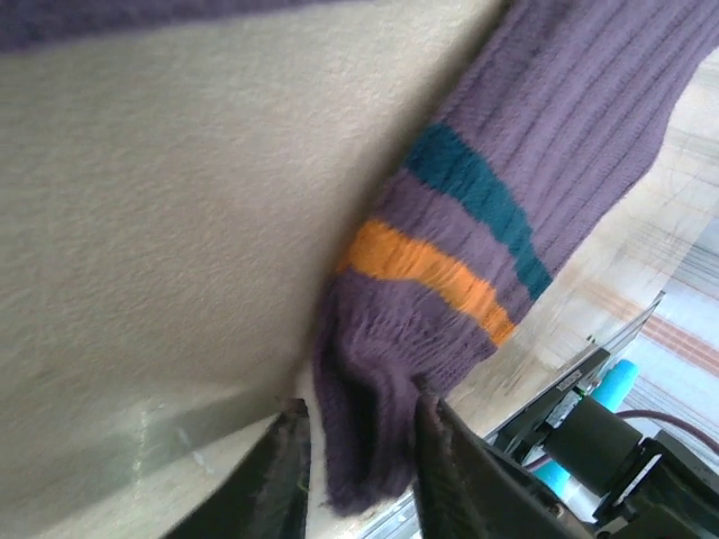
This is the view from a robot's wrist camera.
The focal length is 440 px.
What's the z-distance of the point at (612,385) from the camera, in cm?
Close to 54.3 cm.
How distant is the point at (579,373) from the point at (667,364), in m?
Estimated: 0.302 m.
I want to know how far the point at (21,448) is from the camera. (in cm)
That's 6.1 cm.
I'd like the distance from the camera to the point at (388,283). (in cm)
9.0 cm from the camera.
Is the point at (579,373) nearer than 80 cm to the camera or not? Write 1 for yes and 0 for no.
1
